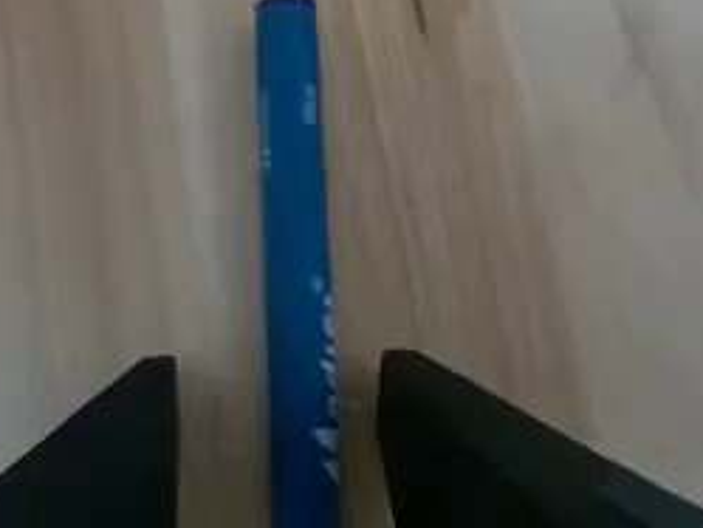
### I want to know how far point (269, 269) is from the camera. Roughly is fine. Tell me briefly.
Maybe 10 centimeters.

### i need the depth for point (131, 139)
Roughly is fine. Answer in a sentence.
The camera is 11 centimeters from point (131, 139).

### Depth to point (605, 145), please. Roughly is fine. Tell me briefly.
Estimated at 12 centimeters.

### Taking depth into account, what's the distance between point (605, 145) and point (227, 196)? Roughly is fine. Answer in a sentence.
I'd say 5 centimeters.

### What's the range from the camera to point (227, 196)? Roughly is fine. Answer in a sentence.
That's 11 centimeters.

